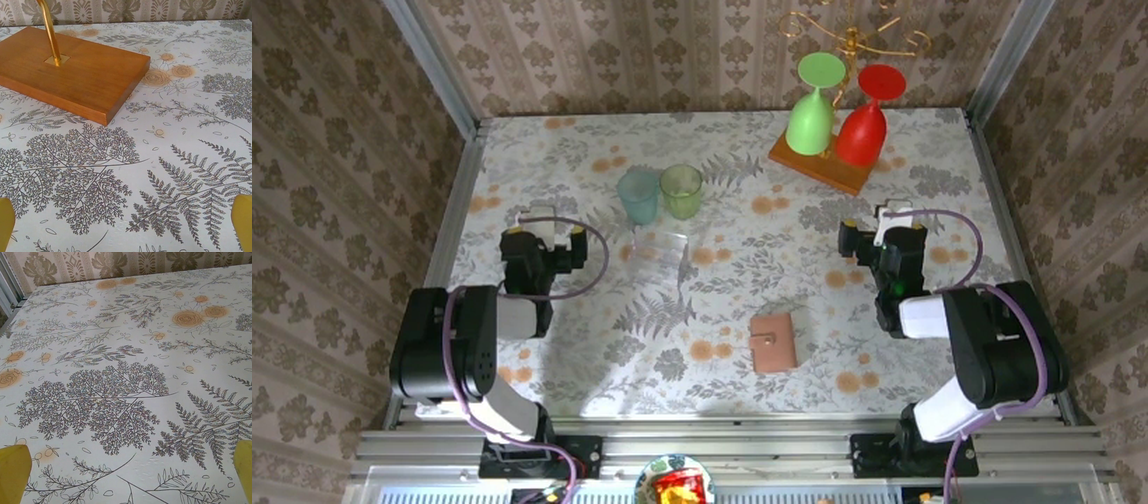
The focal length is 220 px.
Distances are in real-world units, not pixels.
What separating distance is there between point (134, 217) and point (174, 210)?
0.032 meters

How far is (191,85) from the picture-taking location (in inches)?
11.06

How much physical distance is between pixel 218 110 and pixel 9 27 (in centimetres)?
37.5

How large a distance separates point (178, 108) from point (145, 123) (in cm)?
4.6

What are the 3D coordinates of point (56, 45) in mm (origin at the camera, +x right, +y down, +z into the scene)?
(-84, -96, 260)

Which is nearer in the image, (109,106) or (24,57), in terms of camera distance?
(109,106)

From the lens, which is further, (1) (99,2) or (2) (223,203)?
(1) (99,2)

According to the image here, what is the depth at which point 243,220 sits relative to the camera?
0.287 feet

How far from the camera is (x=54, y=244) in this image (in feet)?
0.507

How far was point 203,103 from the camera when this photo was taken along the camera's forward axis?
25.8 centimetres

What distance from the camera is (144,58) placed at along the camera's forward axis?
0.286 meters

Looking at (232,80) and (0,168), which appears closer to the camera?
(0,168)

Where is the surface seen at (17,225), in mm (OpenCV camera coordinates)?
(-82, 75, 162)

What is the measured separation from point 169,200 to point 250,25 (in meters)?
0.383

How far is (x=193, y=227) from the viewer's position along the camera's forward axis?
0.165 m

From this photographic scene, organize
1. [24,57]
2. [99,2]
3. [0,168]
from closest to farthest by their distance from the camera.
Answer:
[0,168] → [24,57] → [99,2]

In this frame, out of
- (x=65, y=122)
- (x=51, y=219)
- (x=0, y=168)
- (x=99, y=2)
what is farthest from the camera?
(x=99, y=2)

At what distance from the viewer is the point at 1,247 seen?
8.5 centimetres

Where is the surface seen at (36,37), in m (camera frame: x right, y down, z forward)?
(-0.133, -0.131, 0.320)

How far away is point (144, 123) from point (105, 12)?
0.271 m

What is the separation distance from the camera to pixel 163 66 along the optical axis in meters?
0.307

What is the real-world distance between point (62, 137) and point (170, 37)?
254 millimetres

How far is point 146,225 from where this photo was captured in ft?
0.543
